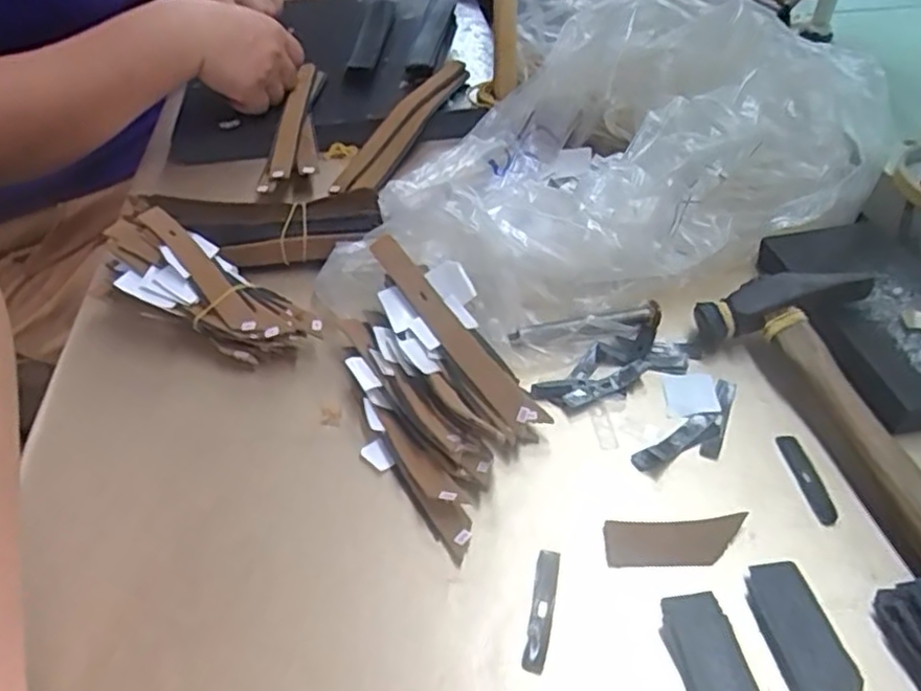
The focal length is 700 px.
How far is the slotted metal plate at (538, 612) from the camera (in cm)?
31.3
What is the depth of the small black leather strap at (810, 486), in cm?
36.0
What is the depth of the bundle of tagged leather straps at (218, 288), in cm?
43.8
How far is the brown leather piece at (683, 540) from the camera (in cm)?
33.3
